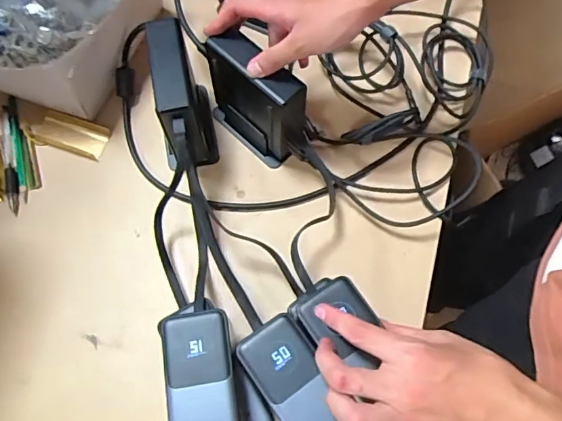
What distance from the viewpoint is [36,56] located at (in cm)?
54.3

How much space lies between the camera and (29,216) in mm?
535

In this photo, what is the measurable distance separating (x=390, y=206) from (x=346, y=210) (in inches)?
2.01

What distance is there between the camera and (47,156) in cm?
55.8

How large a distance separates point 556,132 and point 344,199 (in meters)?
1.019

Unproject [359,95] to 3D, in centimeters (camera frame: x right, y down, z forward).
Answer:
(9.4, -13.8, 58.8)

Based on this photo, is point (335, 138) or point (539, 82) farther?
point (539, 82)

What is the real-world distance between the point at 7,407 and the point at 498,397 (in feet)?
1.411

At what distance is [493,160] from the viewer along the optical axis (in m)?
1.335

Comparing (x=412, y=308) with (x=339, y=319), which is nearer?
(x=339, y=319)

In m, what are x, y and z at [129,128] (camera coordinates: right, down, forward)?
(-0.174, -0.094, 0.566)

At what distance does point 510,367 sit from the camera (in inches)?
13.51

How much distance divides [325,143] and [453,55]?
0.672 feet

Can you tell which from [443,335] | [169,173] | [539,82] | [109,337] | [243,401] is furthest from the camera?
[539,82]

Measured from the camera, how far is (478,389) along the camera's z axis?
331mm

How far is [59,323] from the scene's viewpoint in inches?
19.52

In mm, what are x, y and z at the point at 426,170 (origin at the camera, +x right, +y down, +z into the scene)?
(166, -46, 561)

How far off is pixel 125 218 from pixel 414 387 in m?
0.346

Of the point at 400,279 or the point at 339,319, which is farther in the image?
the point at 400,279

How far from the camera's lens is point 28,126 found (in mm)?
566

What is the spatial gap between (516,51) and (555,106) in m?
0.608

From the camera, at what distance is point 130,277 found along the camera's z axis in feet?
1.672

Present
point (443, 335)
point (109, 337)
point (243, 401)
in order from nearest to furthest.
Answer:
point (443, 335)
point (243, 401)
point (109, 337)
